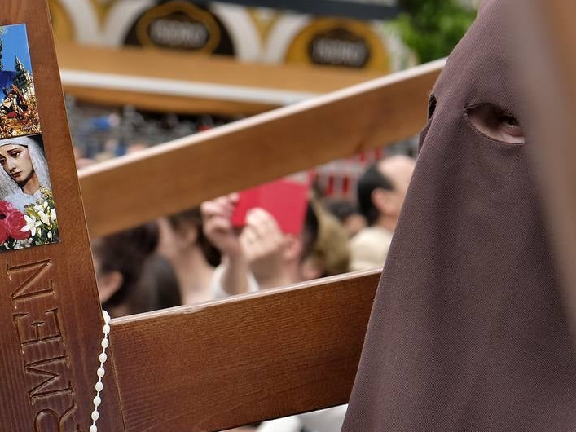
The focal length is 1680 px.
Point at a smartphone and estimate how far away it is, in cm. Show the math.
Pixel: (277, 202)
Opposite edges: (234, 209), (309, 196)
Span in the image = √((309 − 234)² + (209 − 196)²) = 76 px
Physical span ≈ 13.0 cm
Distance = focal length × physical span / span in the image = 1680 × 13.0 / 76 = 287.4 cm
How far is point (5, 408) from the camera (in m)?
1.631
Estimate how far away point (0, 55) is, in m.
1.610
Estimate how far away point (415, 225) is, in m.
1.575
